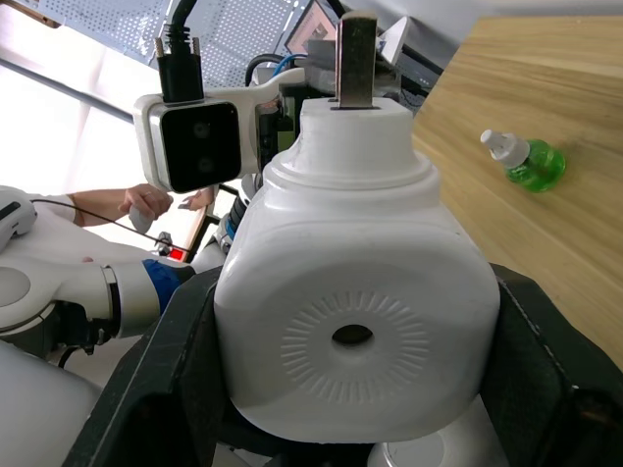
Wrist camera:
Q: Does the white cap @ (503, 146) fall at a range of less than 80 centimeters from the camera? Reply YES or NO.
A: YES.
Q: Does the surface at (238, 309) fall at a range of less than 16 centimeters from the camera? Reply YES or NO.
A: YES.
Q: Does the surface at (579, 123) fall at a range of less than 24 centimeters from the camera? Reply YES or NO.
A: NO.
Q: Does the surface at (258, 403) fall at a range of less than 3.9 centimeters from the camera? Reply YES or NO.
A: NO.
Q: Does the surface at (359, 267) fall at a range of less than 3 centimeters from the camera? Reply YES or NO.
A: NO.
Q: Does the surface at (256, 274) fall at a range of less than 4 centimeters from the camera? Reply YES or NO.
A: NO.
